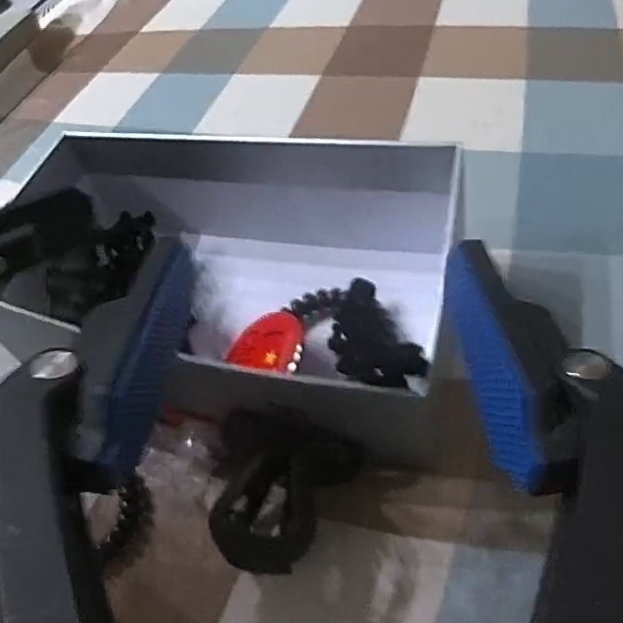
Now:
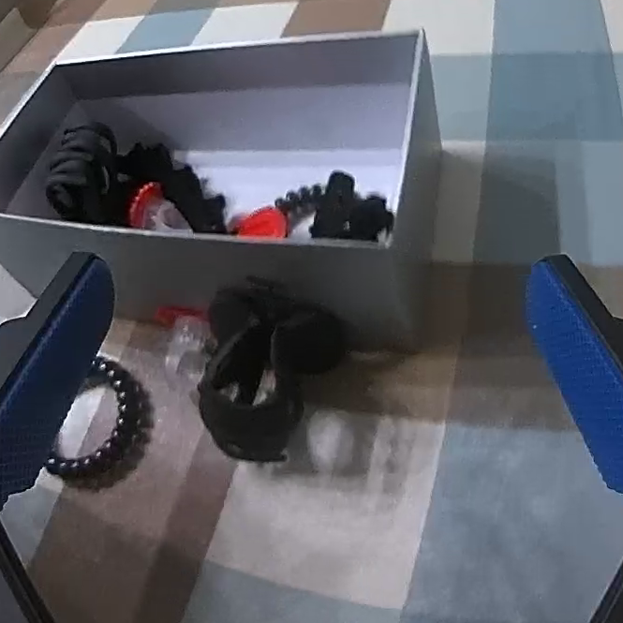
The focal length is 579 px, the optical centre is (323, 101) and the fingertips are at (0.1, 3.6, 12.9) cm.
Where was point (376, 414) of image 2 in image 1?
[388, 532]
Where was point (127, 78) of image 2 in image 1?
[142, 158]
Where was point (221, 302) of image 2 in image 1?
[236, 418]
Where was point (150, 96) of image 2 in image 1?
[165, 178]
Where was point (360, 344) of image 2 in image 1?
[377, 462]
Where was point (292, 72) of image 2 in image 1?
[321, 172]
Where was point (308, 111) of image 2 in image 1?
[336, 212]
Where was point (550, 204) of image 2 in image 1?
[574, 325]
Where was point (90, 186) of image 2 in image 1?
[91, 280]
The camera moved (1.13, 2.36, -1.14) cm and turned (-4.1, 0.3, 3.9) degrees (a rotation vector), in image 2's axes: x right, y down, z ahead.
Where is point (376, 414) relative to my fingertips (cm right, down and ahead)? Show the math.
Match in image 1: (388, 532)
Lens distortion: too large to triangulate
Estimated depth ≈ 16.7 cm
Right of the camera ≈ 1.7 cm
Down from the camera ≈ 10.1 cm
Offset = (right, down, depth) − fingertips = (1.7, 10.1, 16.7) − (0.1, 3.6, 12.9) = (1.6, 6.5, 3.8) cm
Is that point where the fingertips would close? no
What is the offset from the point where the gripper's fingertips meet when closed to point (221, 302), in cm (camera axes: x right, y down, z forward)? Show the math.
Match in image 1: (236, 418)
Lens distortion: too large to triangulate
Estimated depth ≈ 16.9 cm
Right of the camera ≈ -3.1 cm
Down from the camera ≈ 6.2 cm
Offset = (right, down, depth) − fingertips = (-3.1, 6.2, 16.9) − (0.1, 3.6, 12.9) = (-3.2, 2.6, 4.0) cm
Is that point where the fingertips would close? no
